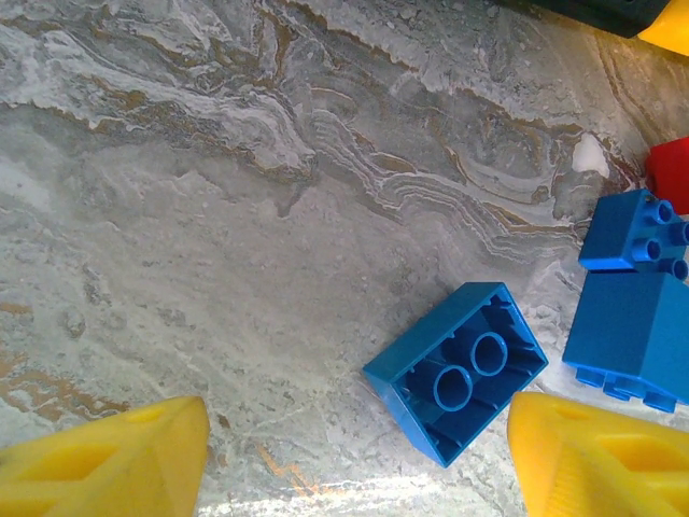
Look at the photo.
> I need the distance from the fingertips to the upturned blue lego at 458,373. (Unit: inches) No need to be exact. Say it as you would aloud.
Two inches.
